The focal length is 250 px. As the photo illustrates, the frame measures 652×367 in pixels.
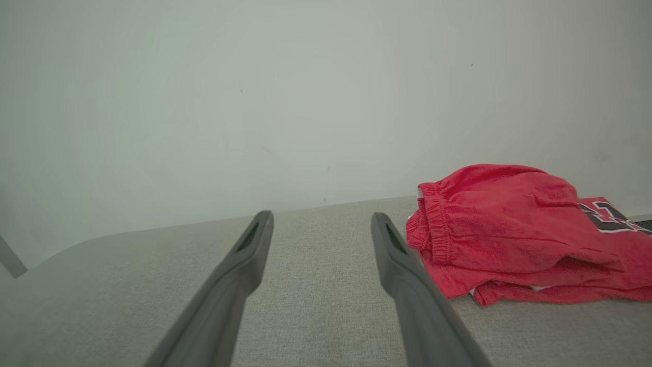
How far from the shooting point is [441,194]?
262 mm

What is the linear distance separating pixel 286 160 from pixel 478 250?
54.5 centimetres

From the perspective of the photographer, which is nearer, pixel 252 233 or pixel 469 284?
pixel 252 233

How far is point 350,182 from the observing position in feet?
2.274

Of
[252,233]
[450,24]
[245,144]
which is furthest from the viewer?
[245,144]

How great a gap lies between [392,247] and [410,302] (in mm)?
20

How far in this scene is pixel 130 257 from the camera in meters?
0.398

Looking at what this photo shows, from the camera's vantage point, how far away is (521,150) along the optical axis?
2.013 feet

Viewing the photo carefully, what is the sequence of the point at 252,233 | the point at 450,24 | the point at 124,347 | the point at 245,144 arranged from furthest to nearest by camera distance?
the point at 245,144 > the point at 450,24 > the point at 124,347 > the point at 252,233

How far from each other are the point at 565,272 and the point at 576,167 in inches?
25.22

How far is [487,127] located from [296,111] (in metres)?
0.474

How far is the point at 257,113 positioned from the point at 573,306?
2.130ft

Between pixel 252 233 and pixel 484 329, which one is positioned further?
pixel 484 329

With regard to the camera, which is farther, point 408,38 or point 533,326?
point 408,38

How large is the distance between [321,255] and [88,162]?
869 millimetres

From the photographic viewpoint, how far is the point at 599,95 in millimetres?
542

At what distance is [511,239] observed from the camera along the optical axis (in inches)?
7.55

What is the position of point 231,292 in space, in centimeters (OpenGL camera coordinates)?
(-2.6, -3.1, -7.0)

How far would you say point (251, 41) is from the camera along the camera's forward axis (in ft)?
1.894

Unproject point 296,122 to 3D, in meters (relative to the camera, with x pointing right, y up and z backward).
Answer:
(-0.071, 0.161, -0.640)

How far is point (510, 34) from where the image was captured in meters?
0.519

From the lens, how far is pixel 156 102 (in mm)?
655

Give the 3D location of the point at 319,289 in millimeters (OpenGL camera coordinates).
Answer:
(-5, -107, -256)
